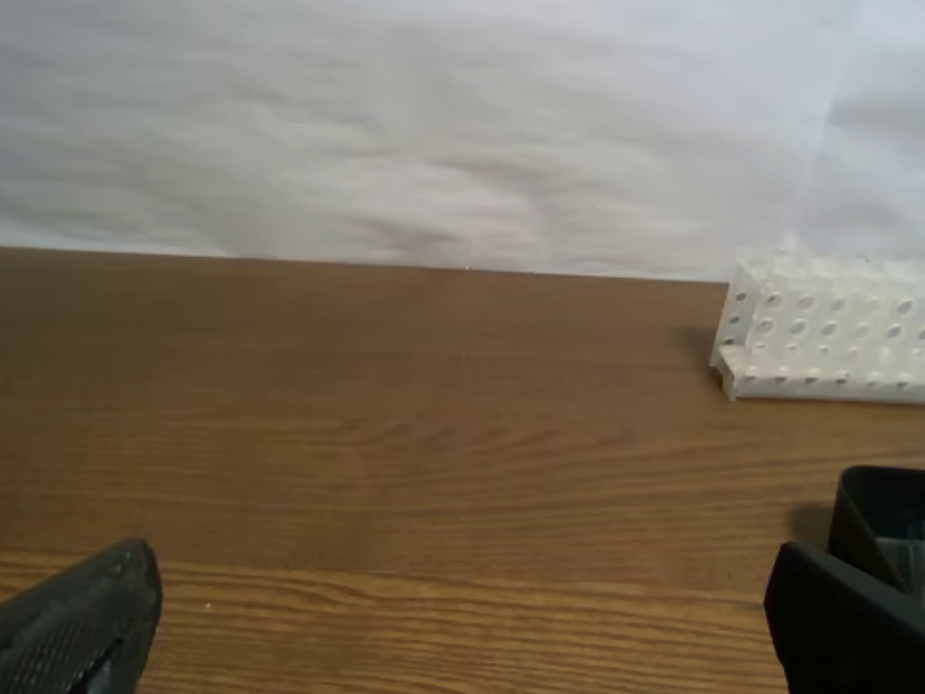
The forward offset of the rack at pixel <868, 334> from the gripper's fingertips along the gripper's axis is 34 centimeters.
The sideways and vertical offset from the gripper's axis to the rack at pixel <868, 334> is 27 centimeters to the right and 11 centimeters down.
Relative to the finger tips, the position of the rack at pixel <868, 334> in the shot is higher.
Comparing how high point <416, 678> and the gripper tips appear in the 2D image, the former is lower.
